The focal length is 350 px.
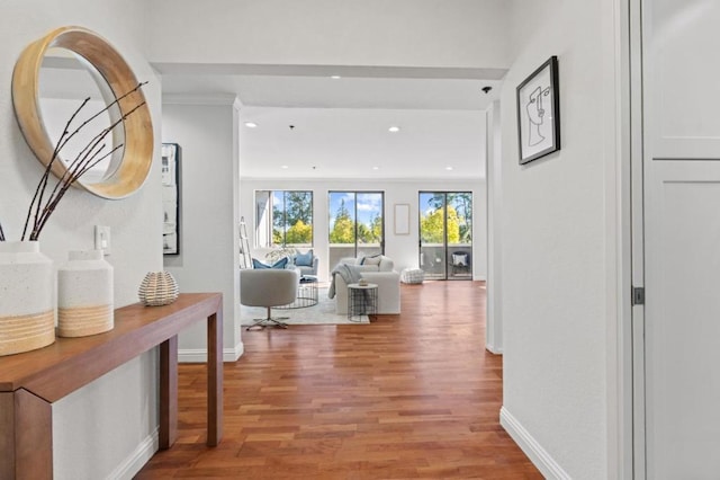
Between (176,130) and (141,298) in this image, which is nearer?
(141,298)

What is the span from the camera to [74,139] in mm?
1385

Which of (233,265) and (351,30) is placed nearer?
(351,30)

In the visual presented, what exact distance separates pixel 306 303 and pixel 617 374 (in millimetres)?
5226

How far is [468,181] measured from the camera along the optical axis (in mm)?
9305

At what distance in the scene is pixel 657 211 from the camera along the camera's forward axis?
126cm

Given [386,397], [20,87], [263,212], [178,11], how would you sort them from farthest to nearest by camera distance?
1. [263,212]
2. [386,397]
3. [178,11]
4. [20,87]

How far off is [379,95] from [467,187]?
6648 mm

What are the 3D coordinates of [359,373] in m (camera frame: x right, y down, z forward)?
(0.00, 1.13, 2.99)

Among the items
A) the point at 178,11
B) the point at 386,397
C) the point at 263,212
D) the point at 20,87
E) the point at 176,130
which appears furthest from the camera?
the point at 263,212

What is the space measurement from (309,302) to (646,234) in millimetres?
5430

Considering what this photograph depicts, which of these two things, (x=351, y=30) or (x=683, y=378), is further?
(x=351, y=30)

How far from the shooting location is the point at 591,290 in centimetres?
137

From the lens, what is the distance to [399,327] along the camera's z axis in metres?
4.55

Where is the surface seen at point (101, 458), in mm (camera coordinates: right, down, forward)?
(-1109, 935, 1520)

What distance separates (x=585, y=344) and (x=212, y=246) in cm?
302

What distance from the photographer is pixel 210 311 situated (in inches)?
74.6

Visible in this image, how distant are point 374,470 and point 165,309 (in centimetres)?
127

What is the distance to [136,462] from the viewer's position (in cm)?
175

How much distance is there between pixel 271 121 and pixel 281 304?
2.29 metres

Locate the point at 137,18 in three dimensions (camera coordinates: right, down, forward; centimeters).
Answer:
(-115, -114, 183)

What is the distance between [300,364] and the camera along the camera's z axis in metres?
3.22

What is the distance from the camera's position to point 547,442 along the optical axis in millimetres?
1675
